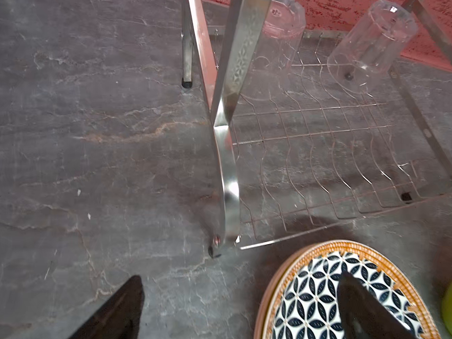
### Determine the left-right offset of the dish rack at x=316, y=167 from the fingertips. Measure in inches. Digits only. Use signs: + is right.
4.7

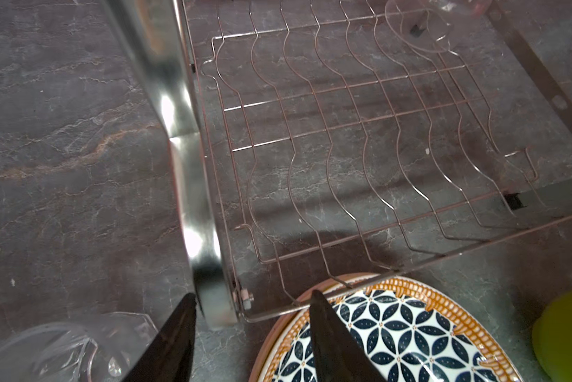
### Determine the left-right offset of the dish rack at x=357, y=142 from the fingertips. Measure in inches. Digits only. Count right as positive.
4.7

